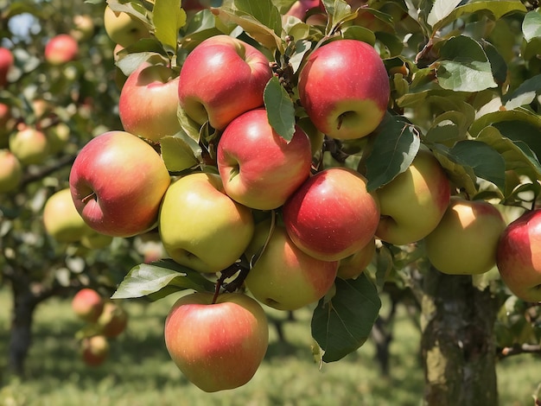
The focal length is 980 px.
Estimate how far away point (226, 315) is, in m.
0.72
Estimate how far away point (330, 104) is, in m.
0.69
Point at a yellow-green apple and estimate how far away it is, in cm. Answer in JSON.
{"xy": [118, 184], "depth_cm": 72.0}
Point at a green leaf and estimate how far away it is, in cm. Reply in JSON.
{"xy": [160, 281], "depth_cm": 71.4}
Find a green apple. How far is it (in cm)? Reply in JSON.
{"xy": [217, 339], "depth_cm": 71.0}
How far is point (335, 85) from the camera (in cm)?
69.0
